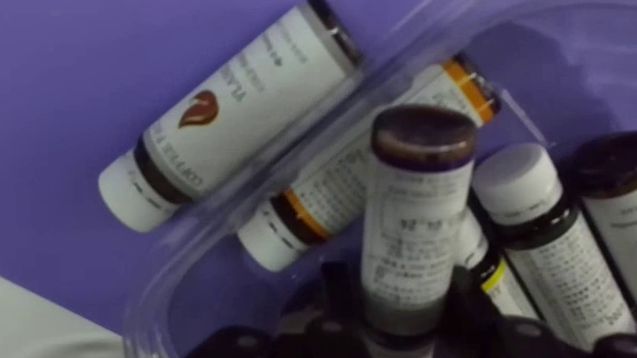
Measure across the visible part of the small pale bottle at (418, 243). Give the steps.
Real size ≈ 2.2 cm
Edge pixels: (363, 239), (453, 247)
Apparent size = sqrt((453 - 363)^2 + (247 - 239)^2) = 90 px
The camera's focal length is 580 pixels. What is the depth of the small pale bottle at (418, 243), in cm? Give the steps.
Distance from the camera = focal length * real size / apparent size = 580 * 2.2 / 90 = 14.2 cm
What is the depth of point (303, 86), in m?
0.139
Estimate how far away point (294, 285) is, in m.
0.198
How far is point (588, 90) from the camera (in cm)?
16.9
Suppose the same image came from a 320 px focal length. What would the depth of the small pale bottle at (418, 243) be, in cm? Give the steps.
Distance from the camera = focal length * real size / apparent size = 320 * 2.2 / 90 = 7.8 cm
